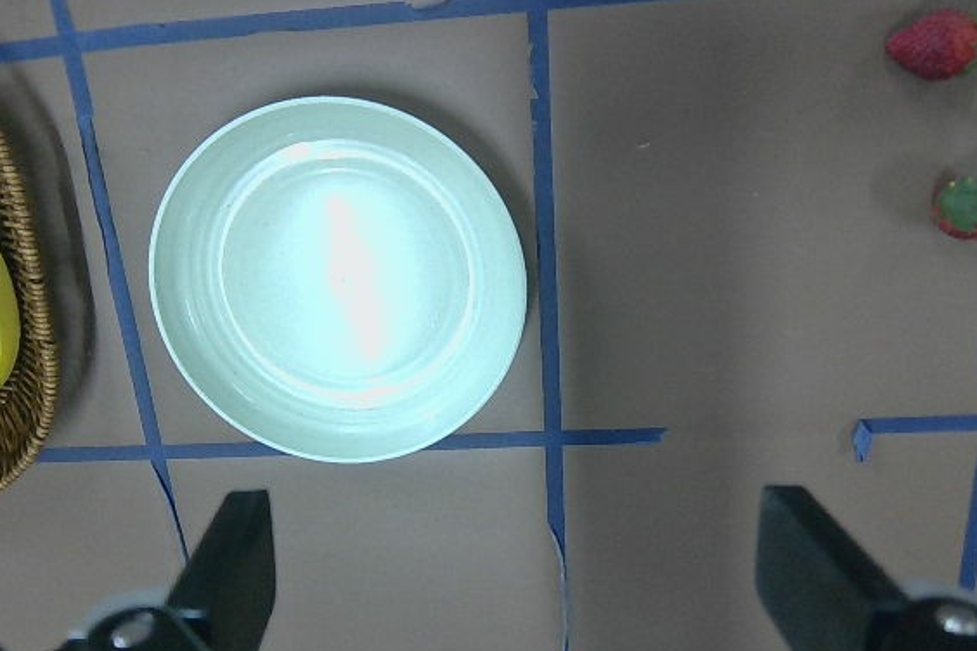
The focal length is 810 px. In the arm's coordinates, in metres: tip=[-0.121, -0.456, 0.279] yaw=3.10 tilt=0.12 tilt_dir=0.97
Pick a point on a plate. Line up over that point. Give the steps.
Plate: pixel (340, 274)
Where the gripper would land: (521, 224)
Gap right in the picture ≈ -0.096 m
Gap up in the picture ≈ -0.025 m
Picture right, in the arm's axes = (cos(yaw), sin(yaw)) = (cos(3.10), sin(3.10)) = (-0.999, 0.042)
Picture up, in the arm's axes = (-sin(yaw), cos(yaw)) = (-0.042, -0.999)
Move = gap right · picture right + gap up · picture up = -0.096 · (-0.999, 0.042) + (-0.025) · (-0.042, -0.999) = (0.097, 0.021) m
New position = tip + move = (-0.121, -0.456) + (0.097, 0.021) = (-0.024, -0.435) m
Length of the move = √(0.097² + 0.021²) = 0.099 m
Lined up before the move (within 0.02 m)? 0.099 ≥ 0.02, so no
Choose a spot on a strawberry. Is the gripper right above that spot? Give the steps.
Strawberry: pixel (939, 44)
Where the gripper would land: (521, 224)
Gap right in the picture ≈ 0.186 m
Gap up in the picture ≈ 0.086 m
Picture right, in the arm's axes = (cos(yaw), sin(yaw)) = (cos(3.10), sin(3.10)) = (-0.999, 0.042)
Picture up, in the arm's axes = (-sin(yaw), cos(yaw)) = (-0.042, -0.999)
Move = gap right · picture right + gap up · picture up = 0.186 · (-0.999, 0.042) + 0.086 · (-0.042, -0.999) = (-0.189, -0.078) m
New position = tip + move = (-0.121, -0.456) + (-0.189, -0.078) = (-0.310, -0.534) m
Length of the move = √((-0.189)² + (-0.078)²) = 0.204 m
Lined up (within 0.02 m)? 0.204 ≥ 0.02, so no
